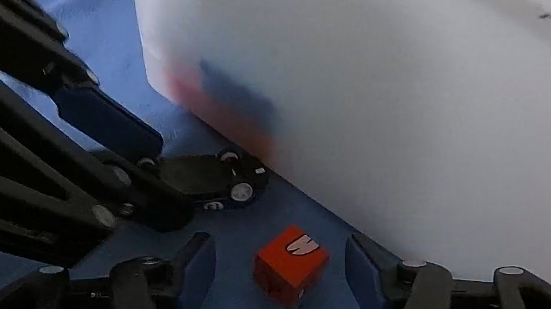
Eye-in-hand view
[request] If the bin located at <406, 37> had to be moved to sit on the centre marker, should it go left or right?
[reply] Left.
[request] If you read the image row by row starting at the bottom edge, which of the red cube located at <290, 265> or the car comes up first?
[reply] The red cube.
[request] After applying np.flipud to the image, which would appear higher, the car or the red cube located at <290, 265>?
[reply] The red cube.
